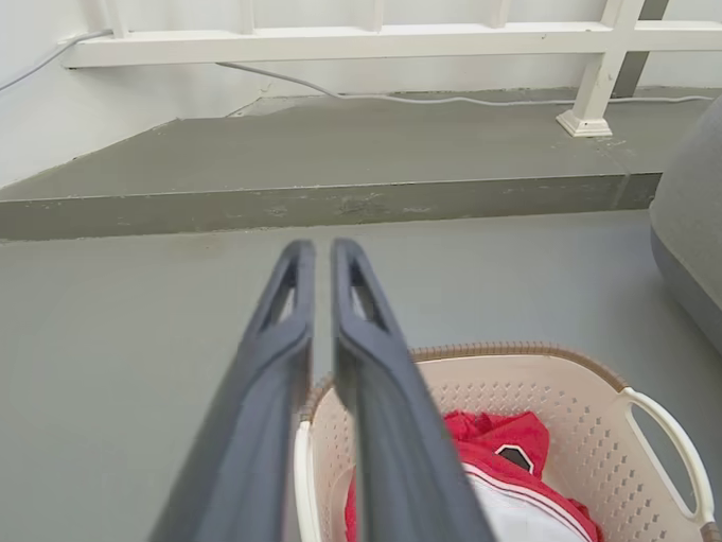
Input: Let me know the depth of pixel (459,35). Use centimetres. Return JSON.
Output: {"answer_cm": 77.2}
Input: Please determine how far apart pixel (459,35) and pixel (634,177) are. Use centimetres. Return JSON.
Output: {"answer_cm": 35.9}
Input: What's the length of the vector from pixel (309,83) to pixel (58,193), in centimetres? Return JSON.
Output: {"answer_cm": 50.5}
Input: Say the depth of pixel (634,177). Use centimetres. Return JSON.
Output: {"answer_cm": 85.4}
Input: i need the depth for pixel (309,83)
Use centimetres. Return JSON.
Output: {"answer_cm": 98.4}
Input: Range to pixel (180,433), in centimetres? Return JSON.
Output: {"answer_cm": 55.5}
